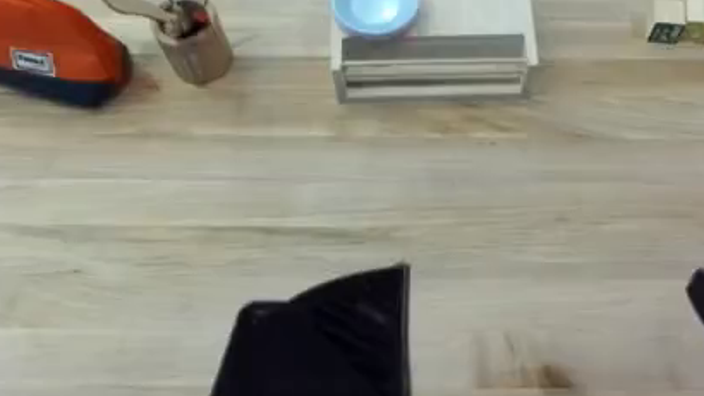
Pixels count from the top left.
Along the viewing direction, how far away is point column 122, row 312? 21.2 in.
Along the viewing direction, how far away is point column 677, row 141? 22.1 in.
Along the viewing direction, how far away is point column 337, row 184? 22.6 in.
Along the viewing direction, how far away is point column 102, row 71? 23.8 in.
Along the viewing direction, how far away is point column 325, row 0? 26.3 in.
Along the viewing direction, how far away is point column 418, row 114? 23.6 in.
